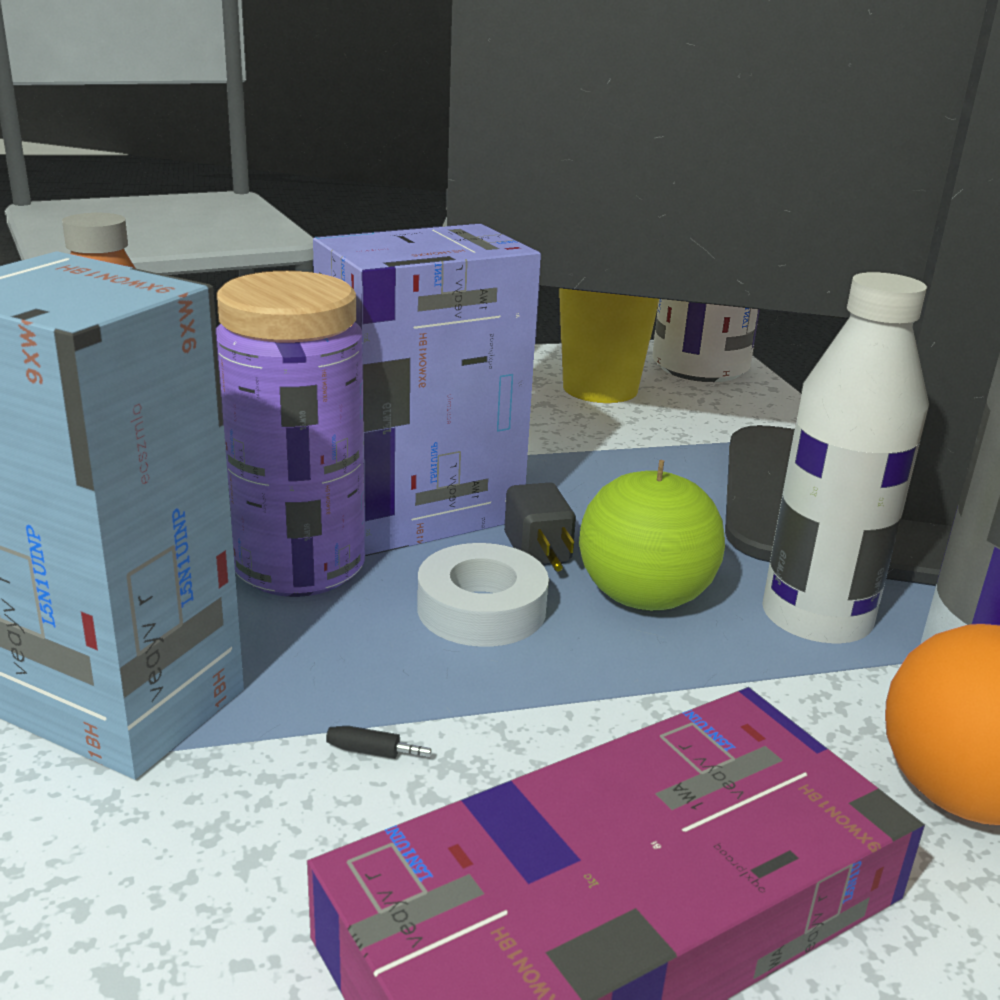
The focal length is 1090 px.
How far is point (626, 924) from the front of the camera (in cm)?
31.7

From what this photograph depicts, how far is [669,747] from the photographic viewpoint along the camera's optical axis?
38.8cm

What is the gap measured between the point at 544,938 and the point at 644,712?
0.532ft

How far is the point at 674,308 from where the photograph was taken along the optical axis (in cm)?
79.7

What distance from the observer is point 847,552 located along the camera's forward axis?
1.610ft

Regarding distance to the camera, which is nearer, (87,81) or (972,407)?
(972,407)

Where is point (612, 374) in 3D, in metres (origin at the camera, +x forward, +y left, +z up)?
(0.756, -0.078, 0.087)

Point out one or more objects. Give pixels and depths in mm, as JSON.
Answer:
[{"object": "box", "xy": [440, 374], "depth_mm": 538}]

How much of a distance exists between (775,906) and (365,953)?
4.85 inches

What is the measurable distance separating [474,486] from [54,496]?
0.835ft

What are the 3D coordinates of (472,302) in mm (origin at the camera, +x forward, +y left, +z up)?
(529, 13, 96)

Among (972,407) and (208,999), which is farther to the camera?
(972,407)

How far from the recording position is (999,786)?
37.9 cm

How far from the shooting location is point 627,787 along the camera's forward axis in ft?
1.210

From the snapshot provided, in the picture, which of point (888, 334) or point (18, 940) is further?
point (888, 334)

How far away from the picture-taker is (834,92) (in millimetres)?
543

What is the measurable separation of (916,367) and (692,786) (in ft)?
0.698

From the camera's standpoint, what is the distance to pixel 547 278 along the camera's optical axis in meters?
0.615
